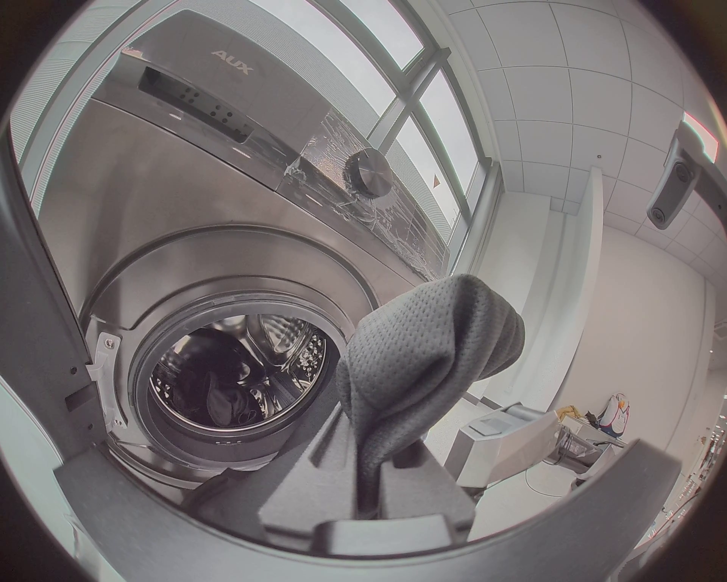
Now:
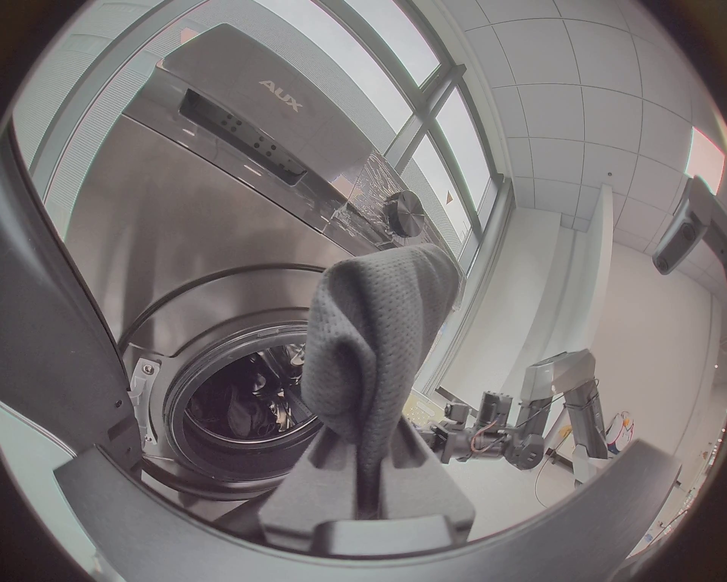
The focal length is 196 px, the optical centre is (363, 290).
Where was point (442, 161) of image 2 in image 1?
[428, 144]
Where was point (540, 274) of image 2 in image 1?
[531, 258]
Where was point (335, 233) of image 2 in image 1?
[292, 192]
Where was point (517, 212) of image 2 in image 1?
[506, 196]
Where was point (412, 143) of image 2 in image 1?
[396, 125]
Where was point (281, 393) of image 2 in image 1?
[266, 382]
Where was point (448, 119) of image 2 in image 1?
[433, 104]
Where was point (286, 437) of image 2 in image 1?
[267, 424]
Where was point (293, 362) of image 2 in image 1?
[277, 348]
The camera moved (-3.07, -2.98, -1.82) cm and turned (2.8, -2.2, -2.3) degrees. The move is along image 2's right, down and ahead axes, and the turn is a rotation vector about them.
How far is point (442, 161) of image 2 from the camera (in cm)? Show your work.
In image 1: (428, 144)
Lens distortion: too large to triangulate
Depth ≈ 137.0 cm
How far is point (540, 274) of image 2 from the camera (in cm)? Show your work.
In image 1: (531, 258)
Lens distortion: too large to triangulate
Depth ≈ 192.0 cm
